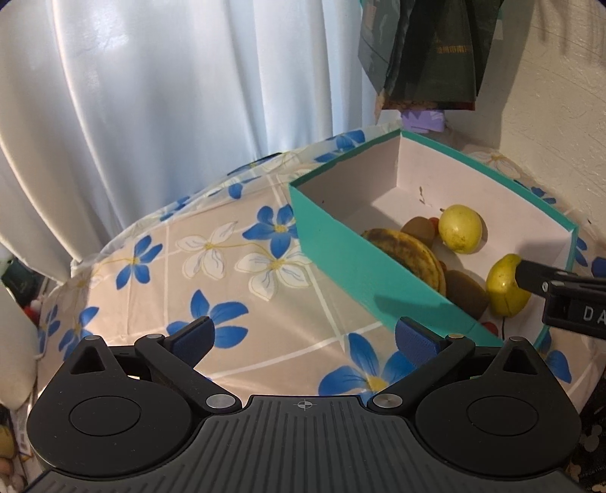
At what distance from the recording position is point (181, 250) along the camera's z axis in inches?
16.56

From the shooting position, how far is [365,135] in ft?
1.816

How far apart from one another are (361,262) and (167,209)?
41.0 cm

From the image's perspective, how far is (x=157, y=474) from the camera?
0.113 ft

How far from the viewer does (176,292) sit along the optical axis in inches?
14.40

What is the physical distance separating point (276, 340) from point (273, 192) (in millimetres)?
263

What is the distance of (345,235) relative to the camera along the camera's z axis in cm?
25.9

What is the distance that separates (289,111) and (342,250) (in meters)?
0.393

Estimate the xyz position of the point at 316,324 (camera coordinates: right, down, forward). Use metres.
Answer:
(0.014, 0.082, 0.311)

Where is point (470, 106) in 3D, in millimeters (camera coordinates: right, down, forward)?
(265, -228, 351)

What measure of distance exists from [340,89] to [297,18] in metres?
0.194

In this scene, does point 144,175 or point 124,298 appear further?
point 144,175

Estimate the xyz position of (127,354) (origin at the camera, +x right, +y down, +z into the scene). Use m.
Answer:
(-0.061, 0.036, 0.080)

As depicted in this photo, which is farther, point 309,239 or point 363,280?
point 309,239

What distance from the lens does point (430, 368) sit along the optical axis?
0.074 m

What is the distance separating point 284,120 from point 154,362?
0.568 meters

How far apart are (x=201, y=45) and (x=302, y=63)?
0.648 ft

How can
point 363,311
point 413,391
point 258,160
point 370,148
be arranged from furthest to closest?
point 258,160 → point 370,148 → point 363,311 → point 413,391

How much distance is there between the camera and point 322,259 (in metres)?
0.335

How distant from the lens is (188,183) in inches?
21.44

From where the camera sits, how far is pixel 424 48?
30.6 cm

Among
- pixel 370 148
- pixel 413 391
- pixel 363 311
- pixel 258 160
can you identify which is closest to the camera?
pixel 413 391

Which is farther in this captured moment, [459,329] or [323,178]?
[323,178]
